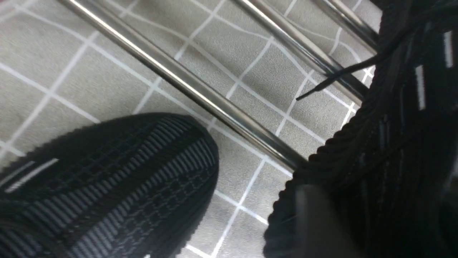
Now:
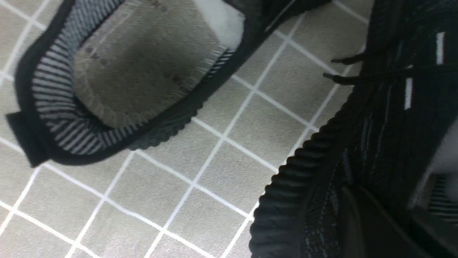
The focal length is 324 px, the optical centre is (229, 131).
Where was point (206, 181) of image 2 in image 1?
out of view
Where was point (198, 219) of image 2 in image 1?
out of view
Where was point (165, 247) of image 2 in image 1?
out of view
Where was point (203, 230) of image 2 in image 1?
out of view
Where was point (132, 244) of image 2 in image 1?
out of view
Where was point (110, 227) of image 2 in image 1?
out of view
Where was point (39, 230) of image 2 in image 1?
out of view
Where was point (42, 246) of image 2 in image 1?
out of view
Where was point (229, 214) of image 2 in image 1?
out of view
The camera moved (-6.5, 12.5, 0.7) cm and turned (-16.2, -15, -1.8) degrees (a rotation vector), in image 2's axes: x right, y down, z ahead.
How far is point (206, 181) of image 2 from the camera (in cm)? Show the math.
In image 1: out of view, so can't triangulate
Depth by eye ≈ 23.5 cm
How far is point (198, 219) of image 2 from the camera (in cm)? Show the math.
In image 1: out of view, so can't triangulate
Depth by eye ≈ 23.8 cm
